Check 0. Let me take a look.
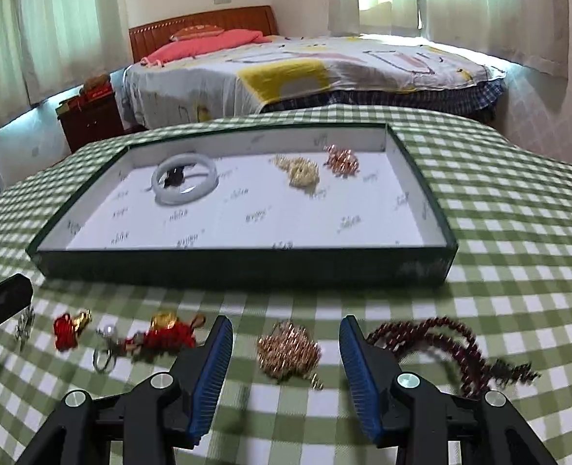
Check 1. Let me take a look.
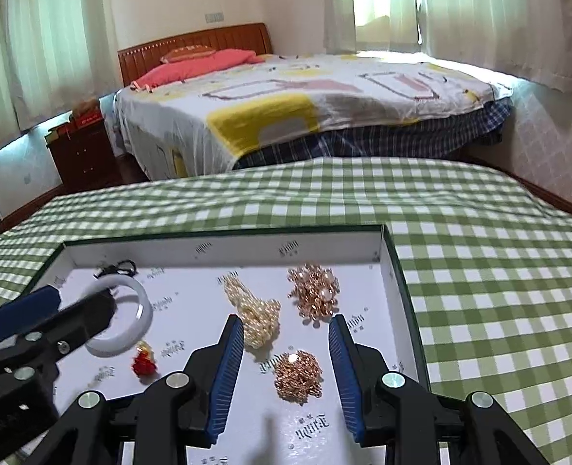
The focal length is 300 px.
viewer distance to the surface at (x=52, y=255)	24.9 centimetres
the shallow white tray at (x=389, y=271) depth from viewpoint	20.6 centimetres
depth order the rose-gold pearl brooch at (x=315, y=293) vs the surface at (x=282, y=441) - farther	The rose-gold pearl brooch at (x=315, y=293)
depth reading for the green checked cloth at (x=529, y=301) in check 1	18.0 centimetres
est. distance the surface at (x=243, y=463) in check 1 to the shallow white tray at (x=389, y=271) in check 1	15.9 centimetres
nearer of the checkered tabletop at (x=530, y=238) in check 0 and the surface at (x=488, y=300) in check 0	The surface at (x=488, y=300) in check 0
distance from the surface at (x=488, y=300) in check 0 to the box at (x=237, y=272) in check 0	16.1 centimetres
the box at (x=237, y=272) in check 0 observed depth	17.4 centimetres
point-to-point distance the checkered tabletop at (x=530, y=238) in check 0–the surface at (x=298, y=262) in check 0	20.8 centimetres
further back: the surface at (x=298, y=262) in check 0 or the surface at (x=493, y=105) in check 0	The surface at (x=493, y=105) in check 0
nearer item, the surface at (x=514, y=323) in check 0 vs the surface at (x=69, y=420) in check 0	The surface at (x=69, y=420) in check 0
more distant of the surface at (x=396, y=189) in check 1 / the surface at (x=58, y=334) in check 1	The surface at (x=396, y=189) in check 1
